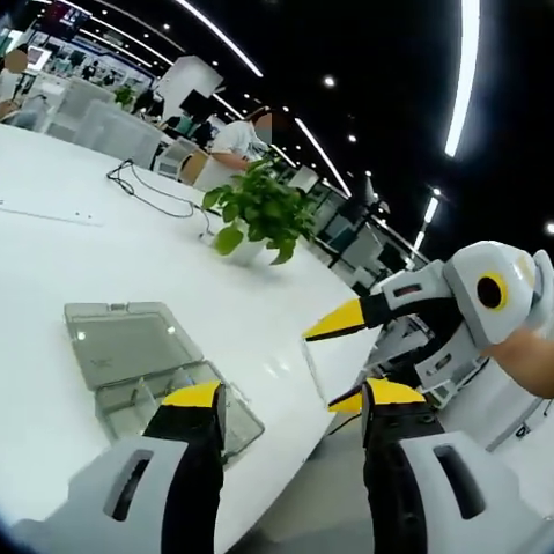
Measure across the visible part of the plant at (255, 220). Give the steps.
Physical size ~ 29.1 cm
Opposite edges: (214, 247), (299, 193)
Apparent size = sqrt((299 - 214)**2 + (247 - 193)**2) = 101 px
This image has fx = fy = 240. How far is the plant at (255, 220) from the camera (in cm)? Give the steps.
Distance from the camera = focal length * physical size / apparent size = 240 * 29.1 / 101 = 69.1 cm
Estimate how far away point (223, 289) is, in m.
0.560
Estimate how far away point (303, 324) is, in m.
0.699
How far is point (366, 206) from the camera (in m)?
2.087
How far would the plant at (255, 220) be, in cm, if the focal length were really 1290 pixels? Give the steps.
Distance from the camera = focal length * physical size / apparent size = 1290 * 29.1 / 101 = 371.7 cm
